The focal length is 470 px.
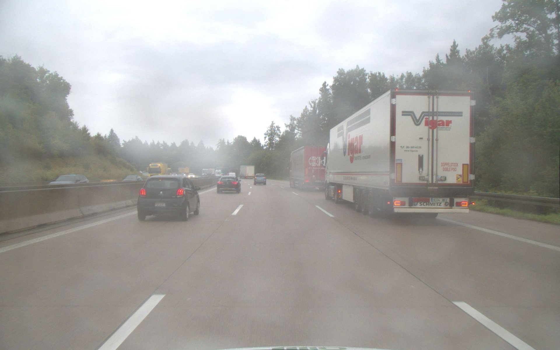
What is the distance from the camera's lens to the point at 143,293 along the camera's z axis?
6.08 m

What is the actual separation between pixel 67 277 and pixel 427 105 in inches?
405

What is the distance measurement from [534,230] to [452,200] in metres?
2.95

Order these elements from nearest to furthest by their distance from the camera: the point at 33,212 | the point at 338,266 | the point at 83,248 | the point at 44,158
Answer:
1. the point at 338,266
2. the point at 83,248
3. the point at 33,212
4. the point at 44,158

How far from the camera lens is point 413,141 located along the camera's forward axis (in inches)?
532

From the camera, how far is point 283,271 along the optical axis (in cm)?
747

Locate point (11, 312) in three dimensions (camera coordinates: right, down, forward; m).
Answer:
(-3.04, 1.49, 5.24)

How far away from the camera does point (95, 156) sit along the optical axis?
13096mm

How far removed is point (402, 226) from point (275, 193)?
28.2 metres

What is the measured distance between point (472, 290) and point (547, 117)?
24925 millimetres

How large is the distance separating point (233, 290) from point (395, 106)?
8890 millimetres

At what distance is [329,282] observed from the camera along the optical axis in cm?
680

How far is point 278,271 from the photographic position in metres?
7.60

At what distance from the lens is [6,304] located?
18.2ft

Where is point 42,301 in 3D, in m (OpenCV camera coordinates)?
(-2.93, 1.49, 5.68)

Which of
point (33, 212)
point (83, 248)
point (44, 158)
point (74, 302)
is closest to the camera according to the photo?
point (74, 302)

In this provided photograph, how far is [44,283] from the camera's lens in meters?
6.58

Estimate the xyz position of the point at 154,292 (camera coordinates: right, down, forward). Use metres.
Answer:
(-1.70, 1.50, 6.15)

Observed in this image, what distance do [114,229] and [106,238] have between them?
2079 mm

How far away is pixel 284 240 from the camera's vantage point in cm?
1098

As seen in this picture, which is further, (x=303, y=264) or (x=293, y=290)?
(x=303, y=264)

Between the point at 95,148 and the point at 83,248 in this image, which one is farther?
the point at 95,148

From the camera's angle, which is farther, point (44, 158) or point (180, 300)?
point (44, 158)
